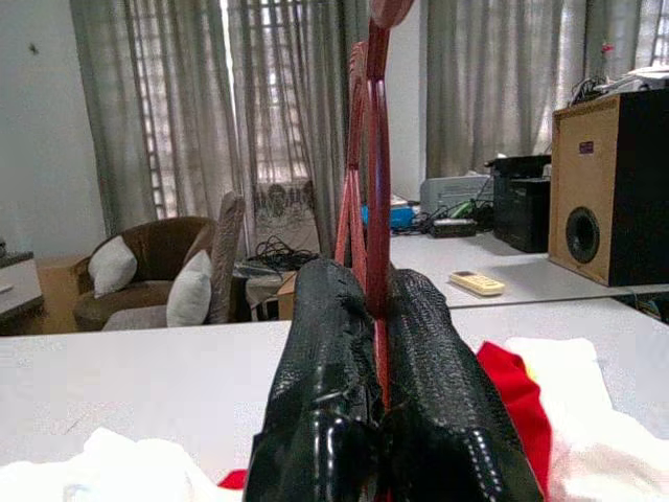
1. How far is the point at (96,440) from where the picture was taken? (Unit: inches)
15in.
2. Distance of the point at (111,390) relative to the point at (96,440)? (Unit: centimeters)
16cm.
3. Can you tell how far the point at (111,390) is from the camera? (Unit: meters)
0.52m.
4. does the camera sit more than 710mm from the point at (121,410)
Nope.
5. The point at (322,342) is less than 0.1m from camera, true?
Yep.
